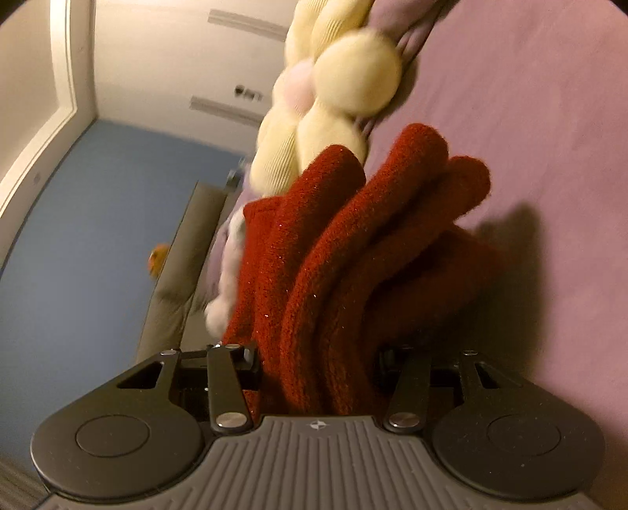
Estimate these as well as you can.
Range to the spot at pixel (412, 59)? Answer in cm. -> 37.0 centimeters
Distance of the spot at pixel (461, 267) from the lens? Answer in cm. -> 10.5 centimeters
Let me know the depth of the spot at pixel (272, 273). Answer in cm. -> 9.3 centimeters
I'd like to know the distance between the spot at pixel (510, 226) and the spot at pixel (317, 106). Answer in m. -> 0.468 meters
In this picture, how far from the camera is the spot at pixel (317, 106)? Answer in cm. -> 51.4 centimeters
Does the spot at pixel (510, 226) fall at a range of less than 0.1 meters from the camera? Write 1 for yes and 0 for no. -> 0
